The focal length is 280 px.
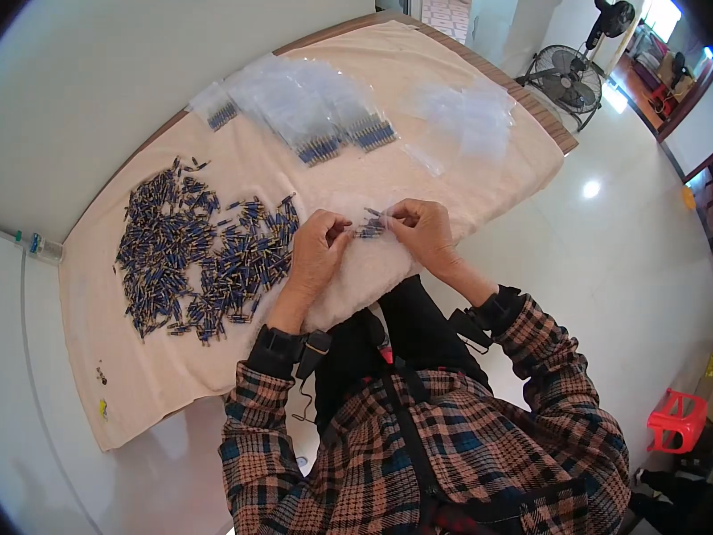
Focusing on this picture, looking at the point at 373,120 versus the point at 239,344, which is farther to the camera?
the point at 373,120

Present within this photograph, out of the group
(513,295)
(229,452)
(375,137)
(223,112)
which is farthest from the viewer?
(223,112)

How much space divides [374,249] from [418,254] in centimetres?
7.1

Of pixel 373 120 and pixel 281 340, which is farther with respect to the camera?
pixel 373 120

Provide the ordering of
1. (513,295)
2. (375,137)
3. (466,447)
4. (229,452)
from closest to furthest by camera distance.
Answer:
(466,447), (229,452), (513,295), (375,137)

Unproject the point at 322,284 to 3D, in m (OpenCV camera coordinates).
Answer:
(-0.044, 0.022, 0.355)

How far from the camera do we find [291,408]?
131.5 cm

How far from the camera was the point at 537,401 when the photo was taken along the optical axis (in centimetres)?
25.2

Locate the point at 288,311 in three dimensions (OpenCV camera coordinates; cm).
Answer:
(-8.5, 5.5, 33.6)

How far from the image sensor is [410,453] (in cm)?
21.1

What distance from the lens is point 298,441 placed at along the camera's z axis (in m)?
1.095

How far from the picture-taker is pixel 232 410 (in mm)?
293

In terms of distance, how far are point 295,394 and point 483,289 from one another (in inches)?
53.58

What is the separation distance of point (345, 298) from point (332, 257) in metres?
0.066

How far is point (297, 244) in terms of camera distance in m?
0.354

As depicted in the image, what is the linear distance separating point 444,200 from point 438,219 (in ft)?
0.290

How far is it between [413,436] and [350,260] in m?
0.250

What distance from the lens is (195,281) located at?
1.369 ft

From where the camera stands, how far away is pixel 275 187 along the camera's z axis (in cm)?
44.0

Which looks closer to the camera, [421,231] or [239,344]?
[421,231]

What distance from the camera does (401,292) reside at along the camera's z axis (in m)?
0.692

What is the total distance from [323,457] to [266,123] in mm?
570

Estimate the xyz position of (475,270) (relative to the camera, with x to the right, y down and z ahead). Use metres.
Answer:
(0.527, 0.011, 1.138)
